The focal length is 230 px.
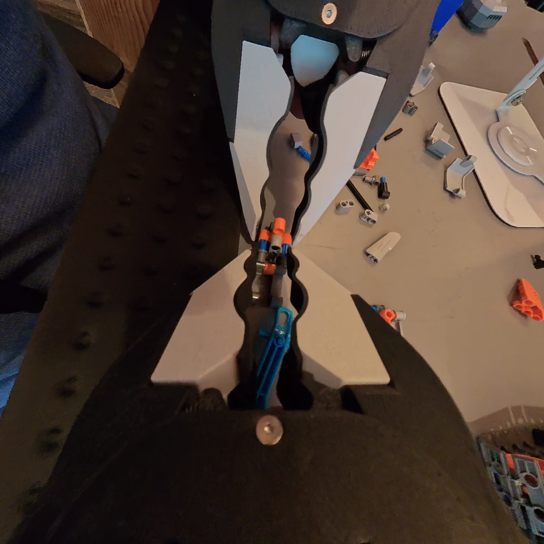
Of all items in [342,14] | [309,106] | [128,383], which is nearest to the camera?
[128,383]

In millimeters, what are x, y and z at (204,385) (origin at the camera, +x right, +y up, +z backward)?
(-19, -31, -63)

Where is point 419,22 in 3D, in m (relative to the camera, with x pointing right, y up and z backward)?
(0.063, 0.106, -0.097)

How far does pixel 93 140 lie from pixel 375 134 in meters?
0.21

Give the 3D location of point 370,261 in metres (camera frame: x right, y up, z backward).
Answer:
(0.087, 0.010, -0.202)

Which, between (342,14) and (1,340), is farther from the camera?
(1,340)

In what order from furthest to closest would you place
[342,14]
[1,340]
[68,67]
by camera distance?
[68,67] > [1,340] > [342,14]

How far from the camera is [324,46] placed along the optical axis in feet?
0.37

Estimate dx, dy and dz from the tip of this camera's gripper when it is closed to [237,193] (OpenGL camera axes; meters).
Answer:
(-0.026, 0.042, -0.015)

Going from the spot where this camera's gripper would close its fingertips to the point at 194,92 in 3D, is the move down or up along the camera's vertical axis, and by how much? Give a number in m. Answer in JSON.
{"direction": "up", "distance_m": 0.130}

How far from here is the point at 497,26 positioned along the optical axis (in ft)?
1.43

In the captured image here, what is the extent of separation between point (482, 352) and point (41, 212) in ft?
1.16

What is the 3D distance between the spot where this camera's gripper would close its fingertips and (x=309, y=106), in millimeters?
85

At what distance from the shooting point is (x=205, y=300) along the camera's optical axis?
90 millimetres

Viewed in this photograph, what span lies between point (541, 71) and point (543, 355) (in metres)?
0.34

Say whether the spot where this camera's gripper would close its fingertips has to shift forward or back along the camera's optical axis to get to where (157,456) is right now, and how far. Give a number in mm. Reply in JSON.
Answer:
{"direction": "back", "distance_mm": 107}

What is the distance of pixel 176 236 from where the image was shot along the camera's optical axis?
14.6 cm

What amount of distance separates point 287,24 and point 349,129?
0.168 feet

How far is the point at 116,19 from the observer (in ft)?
1.63

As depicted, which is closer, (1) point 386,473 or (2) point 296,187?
(1) point 386,473

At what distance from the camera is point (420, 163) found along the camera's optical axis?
0.26m

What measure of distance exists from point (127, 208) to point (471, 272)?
0.30 metres

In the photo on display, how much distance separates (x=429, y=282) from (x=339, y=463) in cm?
21.3

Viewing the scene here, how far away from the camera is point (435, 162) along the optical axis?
265 millimetres

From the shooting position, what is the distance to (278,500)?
4.0 centimetres

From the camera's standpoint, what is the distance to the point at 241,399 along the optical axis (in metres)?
0.14

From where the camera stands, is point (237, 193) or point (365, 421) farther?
point (237, 193)
